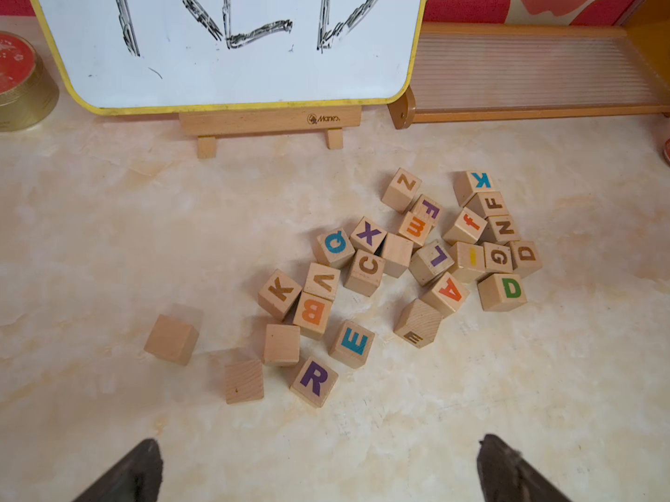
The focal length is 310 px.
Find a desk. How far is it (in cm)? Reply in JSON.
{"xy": [17, 242], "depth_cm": 29.7}
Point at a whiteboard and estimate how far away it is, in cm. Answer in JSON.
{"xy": [236, 63], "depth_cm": 30.6}
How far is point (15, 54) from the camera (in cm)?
33.3
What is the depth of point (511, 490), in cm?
7.9
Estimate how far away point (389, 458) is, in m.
0.270
